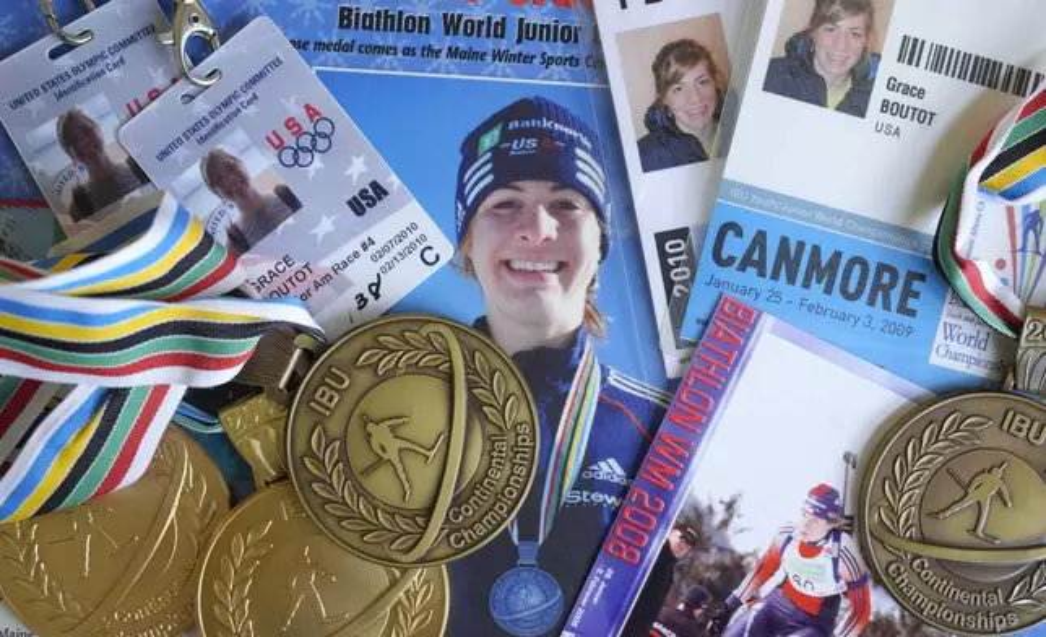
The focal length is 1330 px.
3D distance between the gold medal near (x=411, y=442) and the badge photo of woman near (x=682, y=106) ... 12.7 centimeters.
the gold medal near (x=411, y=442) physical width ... 7.1 centimeters.
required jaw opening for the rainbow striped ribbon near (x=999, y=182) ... 2.7 centimeters.
